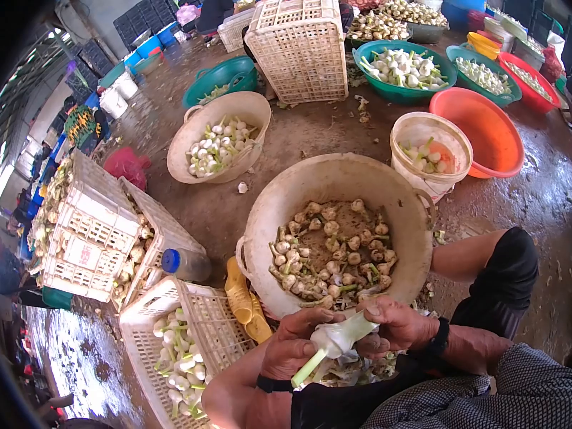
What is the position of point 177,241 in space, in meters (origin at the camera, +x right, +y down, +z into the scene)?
(-0.382, 0.090, 0.701)

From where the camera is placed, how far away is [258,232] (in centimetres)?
67.1

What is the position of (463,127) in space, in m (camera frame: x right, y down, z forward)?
(0.810, -0.425, 0.713)

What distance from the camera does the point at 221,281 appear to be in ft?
2.62

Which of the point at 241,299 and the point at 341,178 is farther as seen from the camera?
the point at 341,178

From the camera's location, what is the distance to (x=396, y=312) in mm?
228

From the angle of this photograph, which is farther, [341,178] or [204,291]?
[341,178]

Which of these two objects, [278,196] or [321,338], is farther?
[278,196]

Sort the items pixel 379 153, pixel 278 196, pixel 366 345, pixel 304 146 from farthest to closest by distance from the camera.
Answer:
pixel 304 146
pixel 379 153
pixel 278 196
pixel 366 345

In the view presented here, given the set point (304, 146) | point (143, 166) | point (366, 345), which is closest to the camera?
point (366, 345)

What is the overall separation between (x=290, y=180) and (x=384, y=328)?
0.54 metres

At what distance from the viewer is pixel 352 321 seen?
0.24m

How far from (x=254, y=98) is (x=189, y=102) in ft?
2.12

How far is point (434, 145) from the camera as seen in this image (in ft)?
2.07

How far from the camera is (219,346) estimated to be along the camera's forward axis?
502 millimetres

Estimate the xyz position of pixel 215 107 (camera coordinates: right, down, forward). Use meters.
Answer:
(-0.388, -0.571, 1.034)

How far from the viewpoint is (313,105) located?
1015 mm

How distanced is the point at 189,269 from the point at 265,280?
24.7 cm

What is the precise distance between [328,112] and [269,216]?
620 mm

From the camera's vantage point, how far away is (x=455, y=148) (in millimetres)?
553

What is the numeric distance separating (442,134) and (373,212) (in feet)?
1.27

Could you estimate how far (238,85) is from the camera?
1.05 metres

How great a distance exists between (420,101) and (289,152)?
704 millimetres
